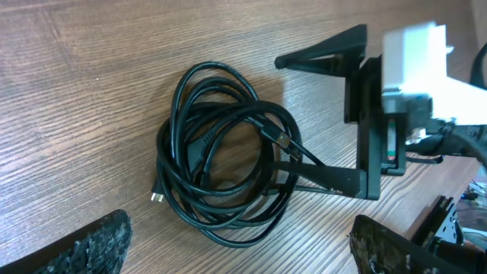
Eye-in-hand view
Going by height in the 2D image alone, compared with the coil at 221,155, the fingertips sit lower.
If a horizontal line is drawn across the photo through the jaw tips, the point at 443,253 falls below it.
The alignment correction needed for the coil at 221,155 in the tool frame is 2.1 cm left and 4.8 cm down.
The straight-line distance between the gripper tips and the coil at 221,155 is 14.4 cm.
